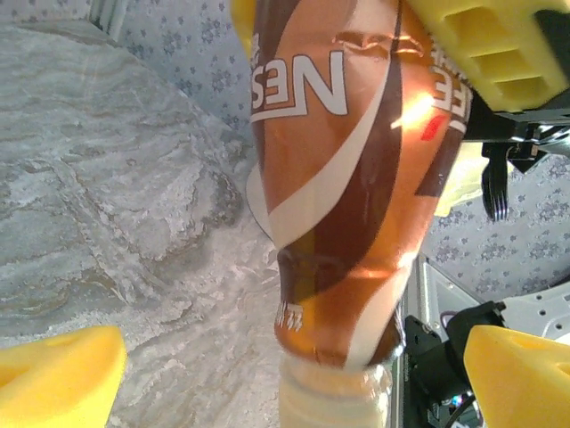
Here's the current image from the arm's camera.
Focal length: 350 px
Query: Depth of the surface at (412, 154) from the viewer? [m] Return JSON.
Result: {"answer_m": 0.081}
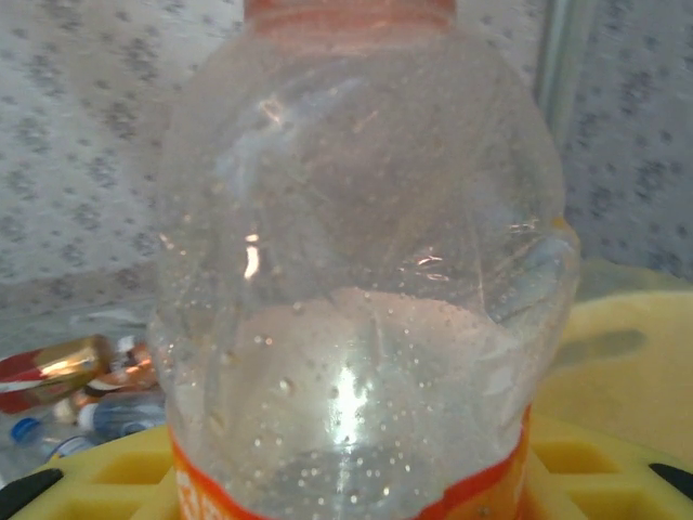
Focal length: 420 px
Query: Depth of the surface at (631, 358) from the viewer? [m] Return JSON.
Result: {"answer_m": 0.240}
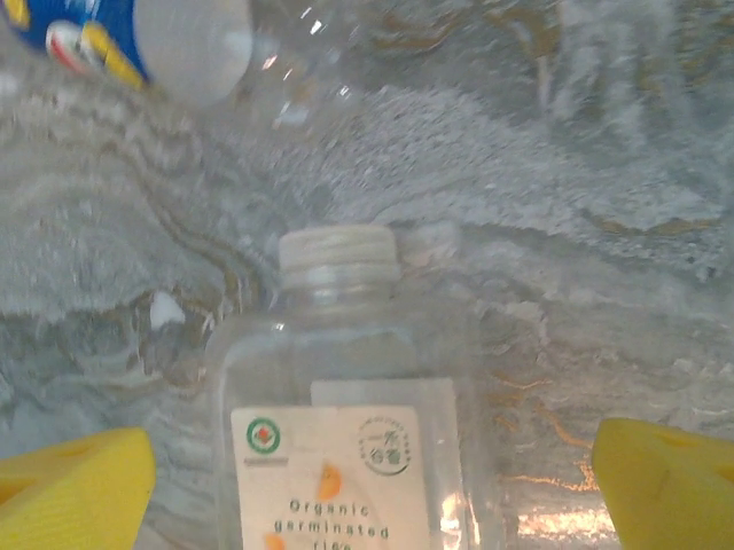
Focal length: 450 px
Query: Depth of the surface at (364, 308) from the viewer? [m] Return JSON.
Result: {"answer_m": 0.147}
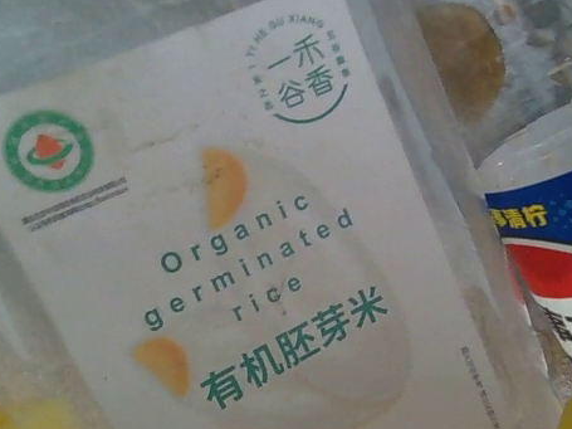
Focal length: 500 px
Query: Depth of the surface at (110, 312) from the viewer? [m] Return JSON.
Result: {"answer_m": 0.076}
